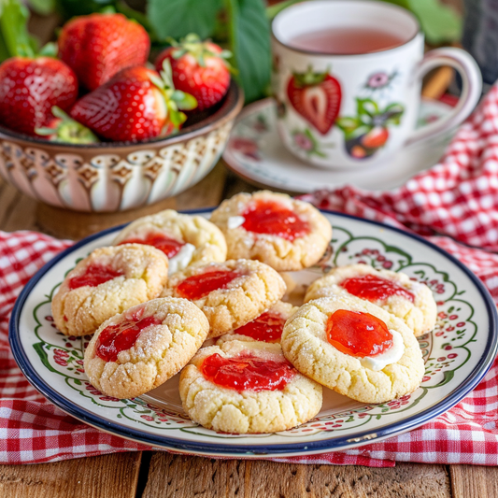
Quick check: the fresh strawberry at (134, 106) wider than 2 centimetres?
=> yes
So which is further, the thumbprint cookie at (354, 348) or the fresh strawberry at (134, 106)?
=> the fresh strawberry
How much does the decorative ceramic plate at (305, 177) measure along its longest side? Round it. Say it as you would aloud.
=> thirteen centimetres
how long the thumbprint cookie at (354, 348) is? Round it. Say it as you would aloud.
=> six centimetres
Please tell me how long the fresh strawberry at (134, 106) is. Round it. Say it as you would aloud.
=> six centimetres
